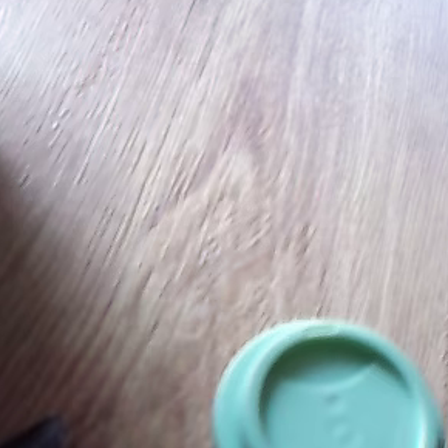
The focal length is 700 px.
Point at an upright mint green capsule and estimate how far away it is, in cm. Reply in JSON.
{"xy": [329, 434], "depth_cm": 10.5}
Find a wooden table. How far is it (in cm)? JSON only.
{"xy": [237, 107], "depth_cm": 19.6}
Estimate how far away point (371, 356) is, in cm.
11.4
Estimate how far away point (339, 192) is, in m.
0.186
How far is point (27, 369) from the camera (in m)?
0.145
